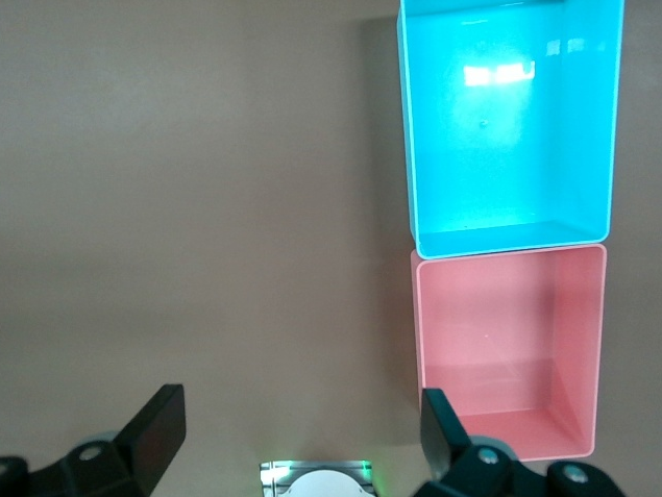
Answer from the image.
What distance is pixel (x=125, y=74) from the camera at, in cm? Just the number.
55.4
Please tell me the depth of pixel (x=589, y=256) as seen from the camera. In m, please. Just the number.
0.531
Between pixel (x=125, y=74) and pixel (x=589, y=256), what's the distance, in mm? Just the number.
677
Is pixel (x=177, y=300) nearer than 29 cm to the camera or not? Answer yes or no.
No
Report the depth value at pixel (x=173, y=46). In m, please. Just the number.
0.545
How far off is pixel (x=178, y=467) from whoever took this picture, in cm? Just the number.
70.8
